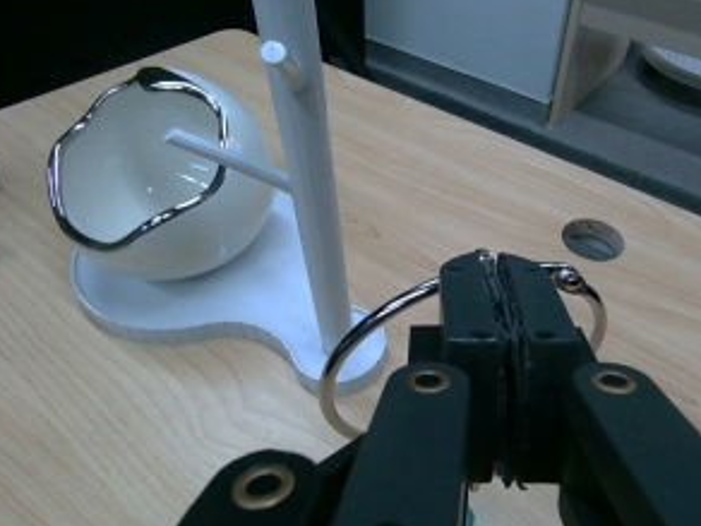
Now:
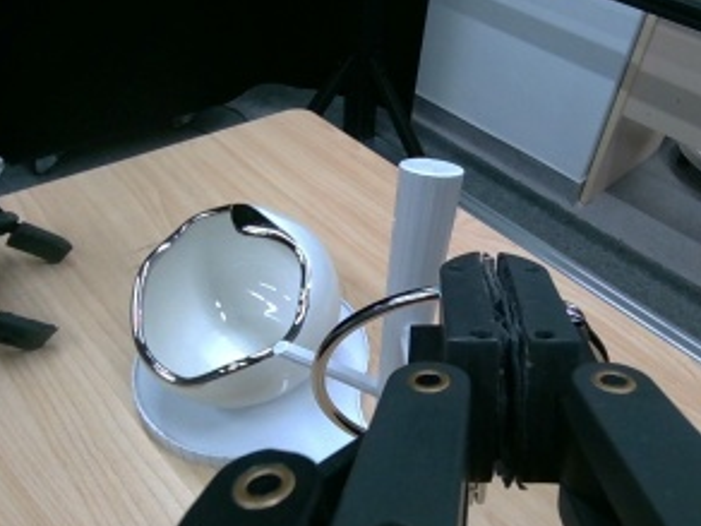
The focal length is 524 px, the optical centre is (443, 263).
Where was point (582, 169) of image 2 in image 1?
[546, 88]
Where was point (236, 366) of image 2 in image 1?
[159, 219]
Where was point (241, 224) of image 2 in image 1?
[149, 82]
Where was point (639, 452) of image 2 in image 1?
on the gripper
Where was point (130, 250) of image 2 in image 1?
hidden
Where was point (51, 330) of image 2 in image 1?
out of view
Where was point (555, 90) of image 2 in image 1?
[508, 9]
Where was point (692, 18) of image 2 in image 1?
out of view
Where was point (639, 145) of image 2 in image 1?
[603, 60]
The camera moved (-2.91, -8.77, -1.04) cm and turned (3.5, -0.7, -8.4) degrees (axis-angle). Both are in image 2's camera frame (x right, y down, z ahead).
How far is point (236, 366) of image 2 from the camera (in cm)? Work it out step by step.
In image 1: (159, 219)
Lens distortion: small
With the camera's turn undone = (159, 219) rotated by (-3.5, 0.7, 8.4) degrees = (176, 211)
Shift in y = 211 - 366 = -155 px
Pixels from centre = 211 - 263 = -52 px
Depth = (focal length × move down - pixels from centre × move ahead) / shift = (524 × (-8.77) - (-52) × (-1.04)) / (-155) = (-4595.48 - 54.08) / (-155) = -4649.56 / (-155) = 30.0 cm
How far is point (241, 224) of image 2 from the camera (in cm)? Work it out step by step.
In image 1: (149, 82)
Lens distortion: small
With the camera's turn undone = (149, 82) rotated by (-3.5, 0.7, 8.4) degrees = (190, 79)
Shift in y = 79 - 224 = -145 px
Pixels from centre = 79 - 263 = -184 px
Depth = (focal length × move down - pixels from centre × move ahead) / shift = (524 × (-8.77) - (-184) × (-1.04)) / (-145) = (-4595.48 - 191.36) / (-145) = -4786.84 / (-145) = 33.0 cm
